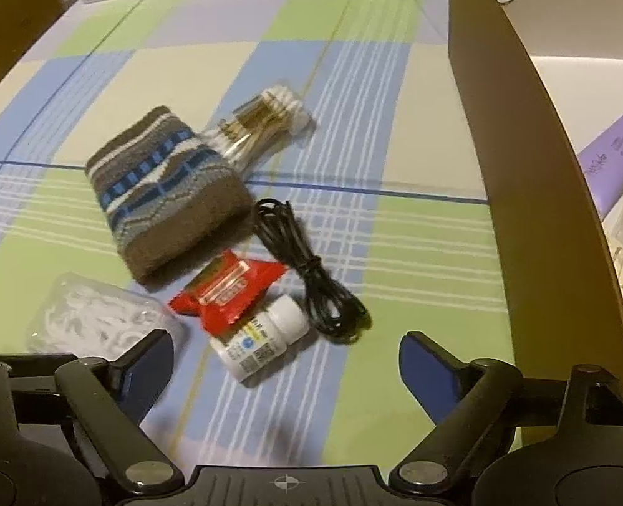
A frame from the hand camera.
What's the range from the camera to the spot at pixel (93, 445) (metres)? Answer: about 0.064 m
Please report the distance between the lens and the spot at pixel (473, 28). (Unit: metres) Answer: about 0.253 m
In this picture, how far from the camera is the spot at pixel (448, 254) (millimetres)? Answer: about 265 mm
